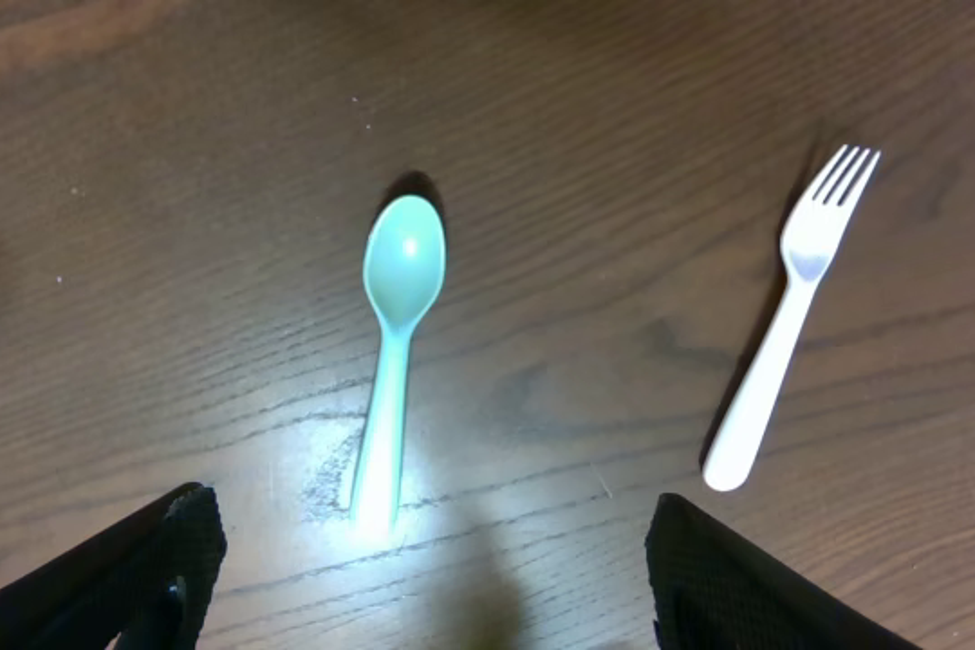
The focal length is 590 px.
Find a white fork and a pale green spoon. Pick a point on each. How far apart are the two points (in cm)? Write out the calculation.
White fork: pixel (784, 334), depth: about 25.4 cm
Pale green spoon: pixel (392, 362), depth: about 24.9 cm
Offset across the image: about 17.1 cm
Depth offset = 25.4 - 24.9 = 0.5 cm
Straight-line distance = sqrt(offset across the image^2 + depth offset^2) = sqrt(17.1^2 + 0.5^2) = 17.1 cm
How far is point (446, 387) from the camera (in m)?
0.262
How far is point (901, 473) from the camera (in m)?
0.283
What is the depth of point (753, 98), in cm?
23.2
